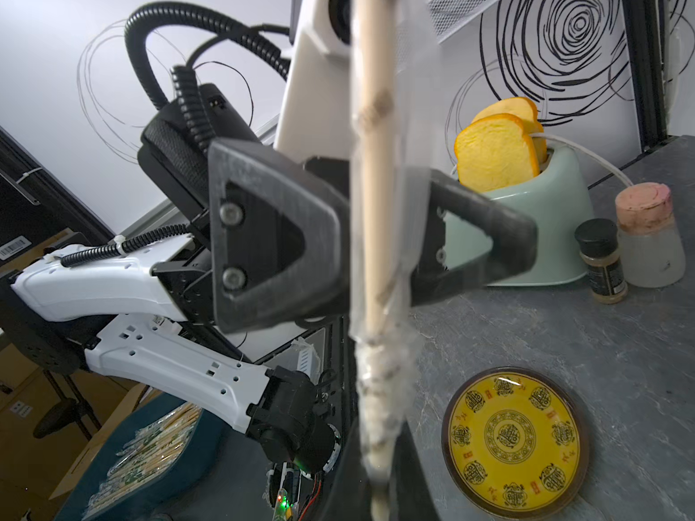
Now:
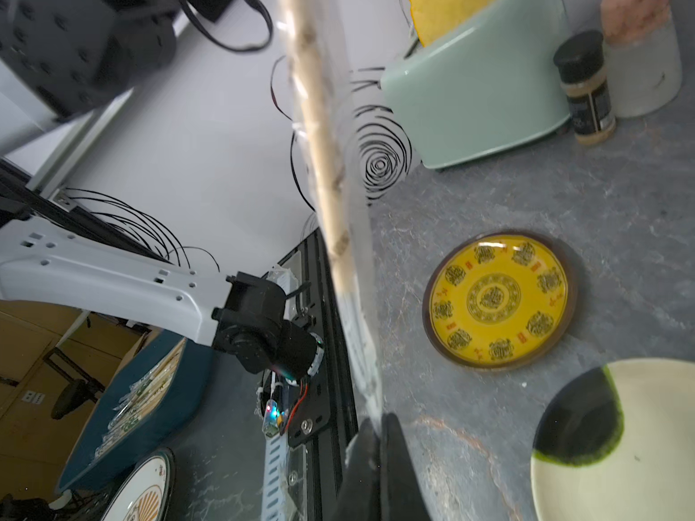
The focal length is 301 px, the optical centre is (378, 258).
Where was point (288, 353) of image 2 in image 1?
[307, 447]
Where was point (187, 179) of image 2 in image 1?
hidden
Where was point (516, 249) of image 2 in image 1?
[533, 391]
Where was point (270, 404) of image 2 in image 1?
[281, 493]
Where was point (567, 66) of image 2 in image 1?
[587, 245]
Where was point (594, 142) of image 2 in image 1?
[608, 301]
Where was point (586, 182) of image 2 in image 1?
[600, 340]
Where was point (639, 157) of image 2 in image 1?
[648, 329]
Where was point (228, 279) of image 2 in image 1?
[267, 373]
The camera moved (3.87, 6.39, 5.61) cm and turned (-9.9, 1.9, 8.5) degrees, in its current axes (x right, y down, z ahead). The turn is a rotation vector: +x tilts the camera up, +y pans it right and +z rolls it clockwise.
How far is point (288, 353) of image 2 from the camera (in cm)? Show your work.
Same point in image 1: (307, 447)
Lens distortion: small, but non-square pixels can throw off triangulation
Depth ~ 37.5 cm
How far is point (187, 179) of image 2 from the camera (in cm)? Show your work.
Same point in image 1: hidden, so can't triangulate
Depth ~ 56.9 cm
